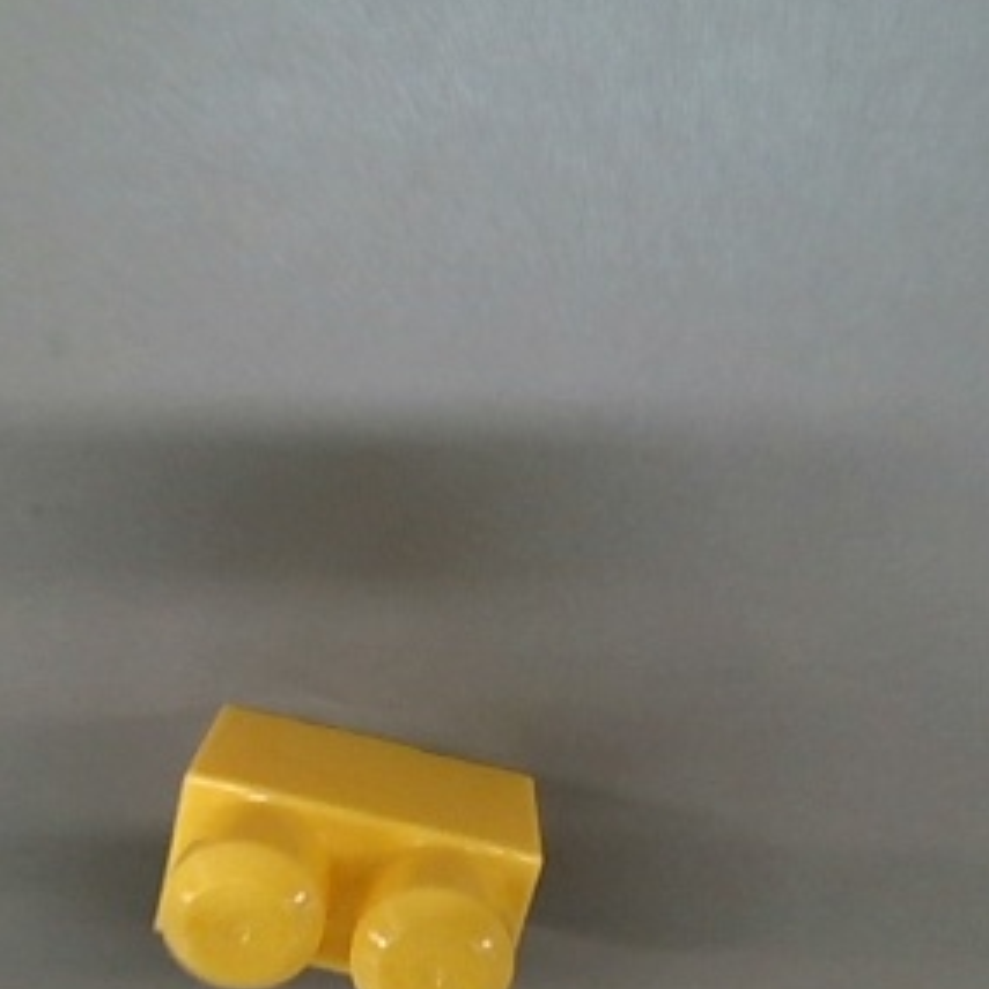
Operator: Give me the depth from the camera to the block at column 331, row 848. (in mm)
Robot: ~227 millimetres
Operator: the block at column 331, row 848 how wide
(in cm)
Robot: ~6.1 centimetres
